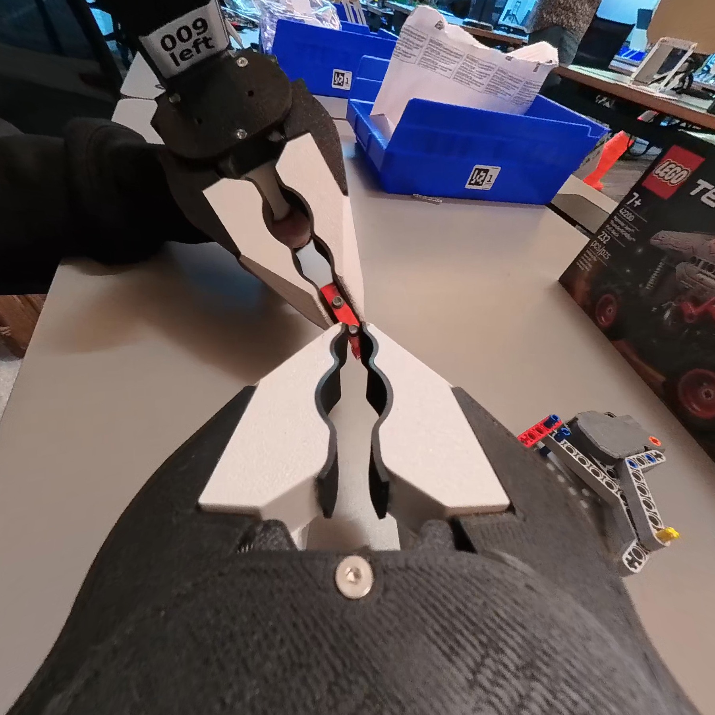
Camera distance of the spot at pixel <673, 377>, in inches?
Along the camera's viewing axis, the spot at pixel <673, 377> is 9.7in out.
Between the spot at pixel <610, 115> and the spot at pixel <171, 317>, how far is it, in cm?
A straight line from the spot at pixel <171, 317> to the spot at pixel <610, 115> would be 225.2cm long.
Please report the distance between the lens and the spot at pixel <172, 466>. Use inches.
The spot at pixel <172, 466> has a depth from the camera of 2.8in.
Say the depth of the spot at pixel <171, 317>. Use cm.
From where the picture was taken, the spot at pixel <171, 317> is about 22.2cm away.
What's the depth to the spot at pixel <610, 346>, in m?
The depth of the spot at pixel <610, 346> is 0.291m.
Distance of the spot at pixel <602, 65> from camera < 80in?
No.
